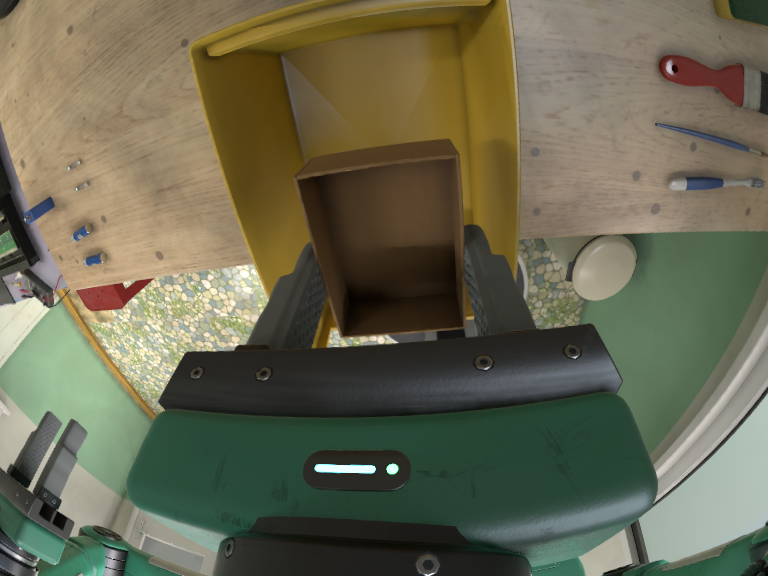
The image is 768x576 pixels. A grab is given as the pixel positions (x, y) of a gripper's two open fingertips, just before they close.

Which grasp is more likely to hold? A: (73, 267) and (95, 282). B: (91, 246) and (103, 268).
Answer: B

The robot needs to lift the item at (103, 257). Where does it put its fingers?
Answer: [[91, 246], [101, 268]]

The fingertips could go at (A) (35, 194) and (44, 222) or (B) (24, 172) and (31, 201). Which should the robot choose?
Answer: A

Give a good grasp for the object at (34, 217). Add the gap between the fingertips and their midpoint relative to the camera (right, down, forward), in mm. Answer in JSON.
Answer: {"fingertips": [[36, 196], [46, 220]], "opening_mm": 39, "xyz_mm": [-474, -110, 301]}

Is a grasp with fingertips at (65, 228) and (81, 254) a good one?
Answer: No

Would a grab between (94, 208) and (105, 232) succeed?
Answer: No

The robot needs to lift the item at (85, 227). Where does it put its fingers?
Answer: [[77, 220], [89, 242]]

